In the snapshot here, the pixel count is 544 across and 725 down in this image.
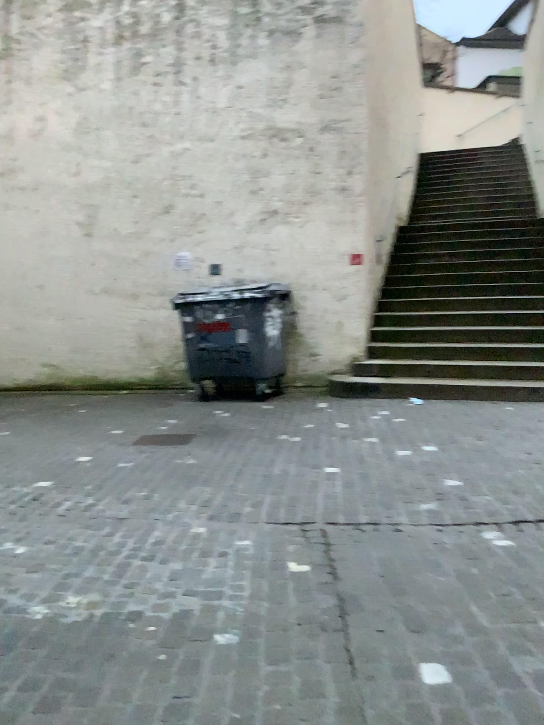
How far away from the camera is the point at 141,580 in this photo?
2836mm

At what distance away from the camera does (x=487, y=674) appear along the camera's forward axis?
2.01 meters

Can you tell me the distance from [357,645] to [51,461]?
349cm

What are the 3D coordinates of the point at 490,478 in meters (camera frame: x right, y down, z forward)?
(1.49, 0.84, 4.11)

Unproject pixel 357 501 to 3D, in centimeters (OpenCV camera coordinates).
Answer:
(55, 93, 383)

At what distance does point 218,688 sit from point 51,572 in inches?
52.7

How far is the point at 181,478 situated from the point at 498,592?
2.46 m

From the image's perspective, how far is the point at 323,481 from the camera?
4230mm

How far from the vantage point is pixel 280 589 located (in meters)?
2.69

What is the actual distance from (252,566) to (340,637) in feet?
2.53

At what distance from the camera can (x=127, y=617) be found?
2.49 m

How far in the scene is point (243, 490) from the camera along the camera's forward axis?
13.6 ft

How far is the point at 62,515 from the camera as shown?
3.79 m

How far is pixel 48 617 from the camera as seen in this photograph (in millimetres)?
2506

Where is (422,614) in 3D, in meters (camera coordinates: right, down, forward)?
(0.61, 1.04, 2.42)

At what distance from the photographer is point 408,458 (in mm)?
4570
